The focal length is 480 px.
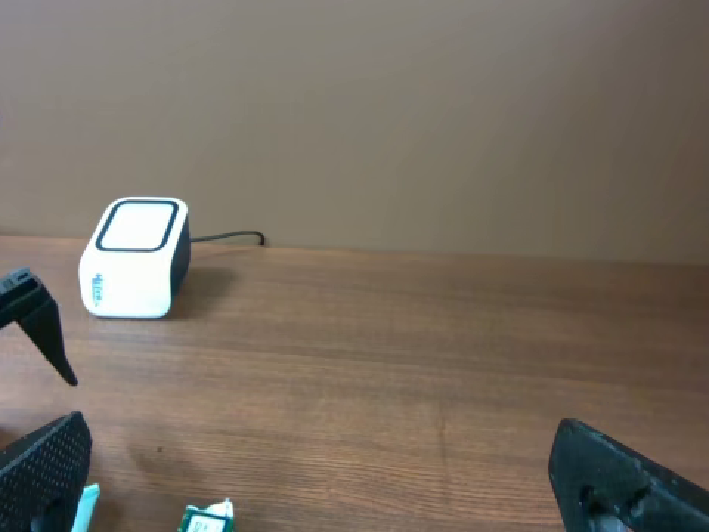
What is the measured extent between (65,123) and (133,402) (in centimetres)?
40.3

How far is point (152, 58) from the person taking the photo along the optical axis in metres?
0.53

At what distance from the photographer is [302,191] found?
606 millimetres

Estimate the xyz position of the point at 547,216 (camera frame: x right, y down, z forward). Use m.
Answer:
(0.240, -0.062, 0.618)

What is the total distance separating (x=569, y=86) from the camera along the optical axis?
546 mm

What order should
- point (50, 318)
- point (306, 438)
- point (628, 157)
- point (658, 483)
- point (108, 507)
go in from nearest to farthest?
point (658, 483), point (50, 318), point (108, 507), point (306, 438), point (628, 157)

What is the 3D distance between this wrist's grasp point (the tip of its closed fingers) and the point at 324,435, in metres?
0.26

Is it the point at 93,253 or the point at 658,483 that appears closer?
the point at 658,483

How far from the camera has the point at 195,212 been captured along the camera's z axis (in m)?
0.62

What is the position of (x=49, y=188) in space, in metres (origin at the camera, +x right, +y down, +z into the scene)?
(-0.407, -0.104, 0.608)

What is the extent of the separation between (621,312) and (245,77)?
1.591 feet

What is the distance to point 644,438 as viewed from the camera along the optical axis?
35.7 centimetres

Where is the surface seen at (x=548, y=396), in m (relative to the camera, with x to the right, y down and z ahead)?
(0.154, 0.104, 0.392)

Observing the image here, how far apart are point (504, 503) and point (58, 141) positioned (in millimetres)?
623

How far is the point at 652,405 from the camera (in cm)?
39.0

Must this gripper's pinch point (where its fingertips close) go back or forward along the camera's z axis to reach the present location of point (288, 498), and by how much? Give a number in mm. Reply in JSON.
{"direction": "forward", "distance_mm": 194}

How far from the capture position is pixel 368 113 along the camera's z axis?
0.56 m

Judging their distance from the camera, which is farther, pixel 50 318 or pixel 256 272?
pixel 256 272

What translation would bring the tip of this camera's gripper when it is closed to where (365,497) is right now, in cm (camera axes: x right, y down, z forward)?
(1.3, 10.7, 19.9)

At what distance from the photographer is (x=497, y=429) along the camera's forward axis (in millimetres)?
356

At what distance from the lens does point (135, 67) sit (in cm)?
53.8

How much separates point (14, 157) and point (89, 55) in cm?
18.0

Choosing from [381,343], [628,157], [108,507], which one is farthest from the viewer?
[628,157]

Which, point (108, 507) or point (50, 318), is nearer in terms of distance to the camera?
point (50, 318)

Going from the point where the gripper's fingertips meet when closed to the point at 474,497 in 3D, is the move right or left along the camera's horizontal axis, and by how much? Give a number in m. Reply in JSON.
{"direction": "right", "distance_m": 0.081}

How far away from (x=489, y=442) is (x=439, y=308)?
0.19 meters

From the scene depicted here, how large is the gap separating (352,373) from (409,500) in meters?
0.13
